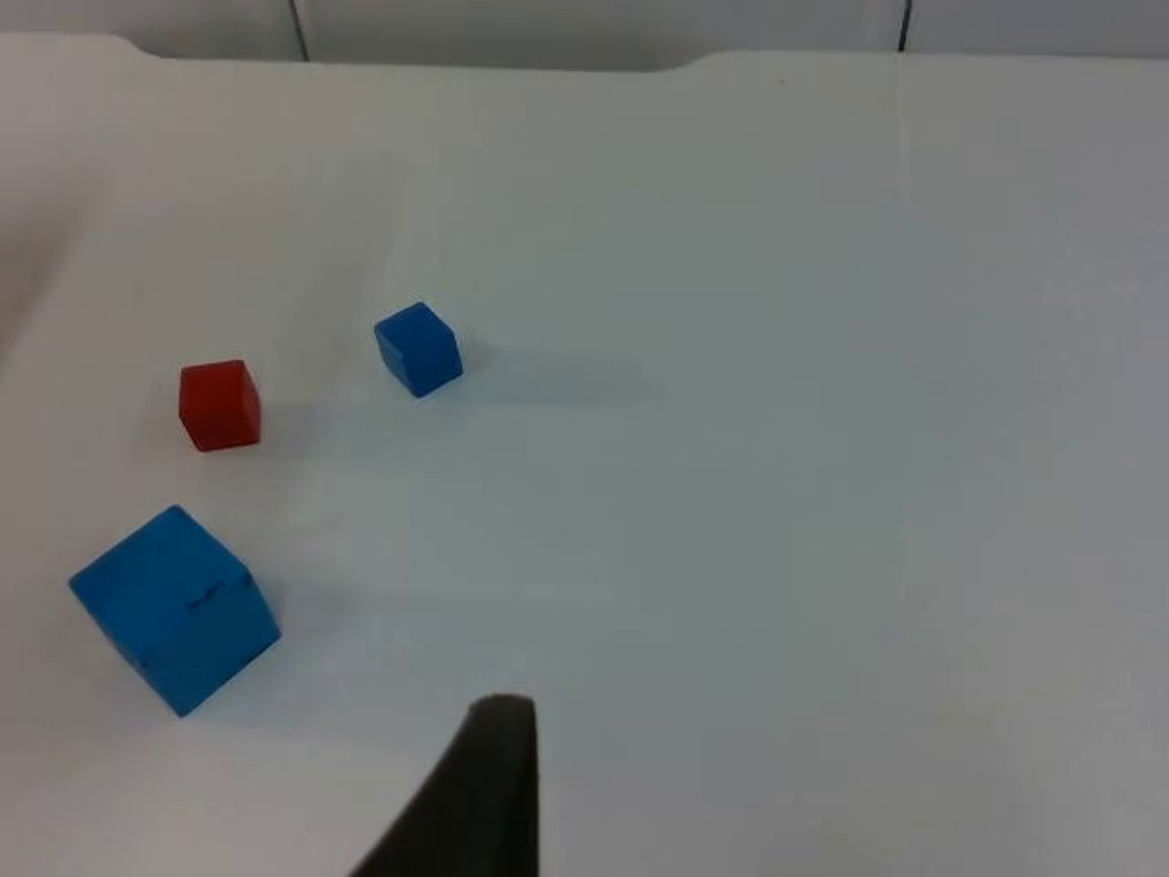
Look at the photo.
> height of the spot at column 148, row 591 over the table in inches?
1.9 inches
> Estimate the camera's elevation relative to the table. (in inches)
15.1 inches
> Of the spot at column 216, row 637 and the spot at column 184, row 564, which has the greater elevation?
the spot at column 184, row 564
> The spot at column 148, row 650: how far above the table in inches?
1.8 inches
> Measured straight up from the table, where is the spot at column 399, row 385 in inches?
0.0 inches
